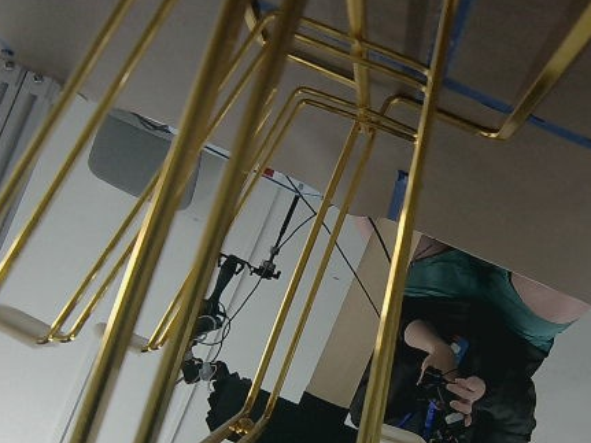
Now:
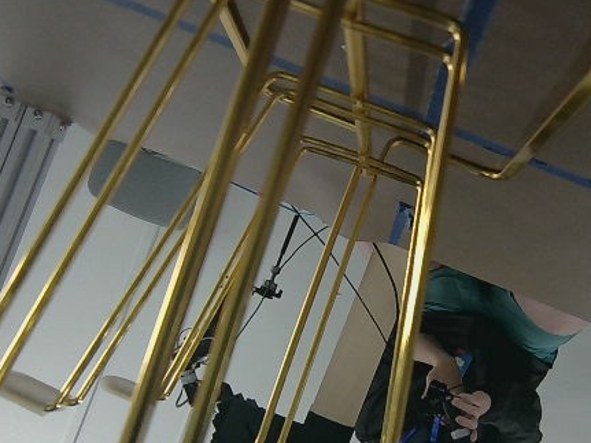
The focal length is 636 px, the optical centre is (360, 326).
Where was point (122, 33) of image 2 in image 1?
out of view
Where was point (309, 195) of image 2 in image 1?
[308, 164]
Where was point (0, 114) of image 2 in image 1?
[0, 78]
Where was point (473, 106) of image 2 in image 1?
[472, 56]
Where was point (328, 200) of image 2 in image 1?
[327, 170]
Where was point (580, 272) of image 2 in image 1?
[577, 244]
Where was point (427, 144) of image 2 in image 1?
[425, 101]
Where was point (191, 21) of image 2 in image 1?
out of view
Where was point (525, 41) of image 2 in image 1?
out of view
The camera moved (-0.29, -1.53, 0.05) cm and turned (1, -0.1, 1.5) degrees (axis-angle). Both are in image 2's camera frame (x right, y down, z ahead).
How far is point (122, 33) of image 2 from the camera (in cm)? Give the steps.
Match in image 1: out of view, so can't triangulate
Estimated depth: about 31.8 cm
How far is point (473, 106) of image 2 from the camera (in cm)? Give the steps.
Match in image 1: (472, 56)
Lens distortion: small
With the camera's turn undone = (472, 56) rotated by (-1, 0.1, -1.5) degrees = (465, 66)
Disparity in y = 66 - 106 = -40 px
Pixels from centre = 66 - 326 = -260 px
Depth = (focal length * move down - pixels from centre * move ahead) / disparity = (636 * (-1.53) - (-260) * 0.05) / (-40) = (-973.08 - (-13)) / (-40) = -960.08 / (-40) = 24.0 cm
